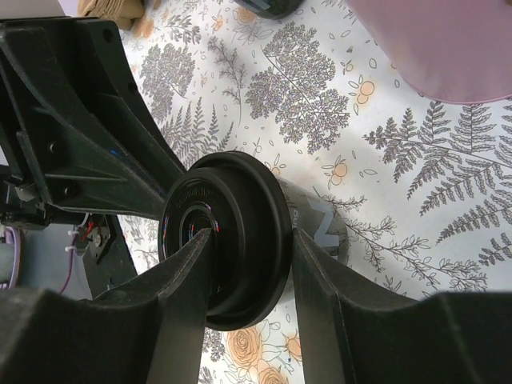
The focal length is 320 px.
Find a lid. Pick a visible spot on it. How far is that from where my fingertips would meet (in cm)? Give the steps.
Where the fingertips would meet: pixel (253, 236), depth ≈ 14.9 cm
Lid: pixel (240, 231), depth ≈ 13.1 cm
Forward = object depth - fingertip depth = 13.1 - 14.9 = -1.8 cm
Right of the fingertips ≈ -0.5 cm
Down from the fingertips ≈ -0.4 cm
Distance = sqrt(forward^2 + right^2 + down^2) = sqrt((-1.8)^2 + (-0.5)^2 + (-0.4)^2) = 1.9 cm
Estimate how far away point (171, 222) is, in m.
0.169
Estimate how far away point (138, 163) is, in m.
0.180
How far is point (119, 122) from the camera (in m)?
0.190
